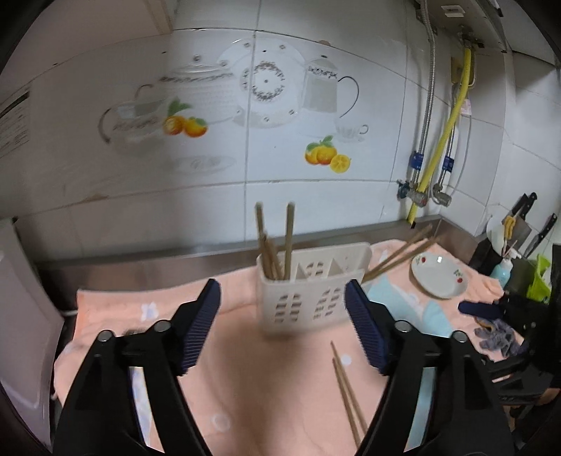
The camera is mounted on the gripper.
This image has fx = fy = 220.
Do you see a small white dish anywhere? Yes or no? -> Yes.
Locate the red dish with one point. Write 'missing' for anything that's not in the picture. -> missing
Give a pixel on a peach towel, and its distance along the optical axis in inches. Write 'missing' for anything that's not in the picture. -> (245, 368), 11 in
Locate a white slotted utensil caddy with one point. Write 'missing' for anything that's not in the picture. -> (309, 280)
